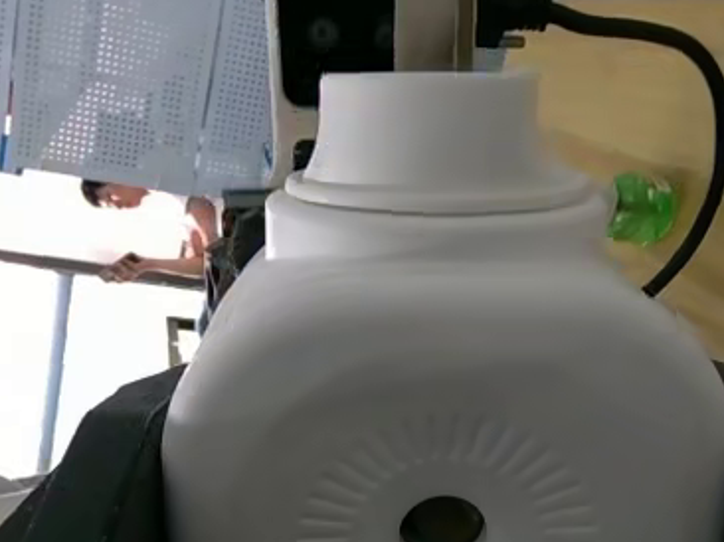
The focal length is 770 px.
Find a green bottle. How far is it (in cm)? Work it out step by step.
Position in the image: (643, 220)
Edges: (639, 243), (648, 175)
Apparent size = √((648 - 639)² + (243 - 175)²) = 69 px
Real size ≈ 4.4 cm
Distance from the camera = focal length · real size / apparent size = 770 · 4.4 / 69 = 49.1 cm
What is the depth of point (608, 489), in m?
0.073
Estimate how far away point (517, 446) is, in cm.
7.3
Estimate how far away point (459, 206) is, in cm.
7.3
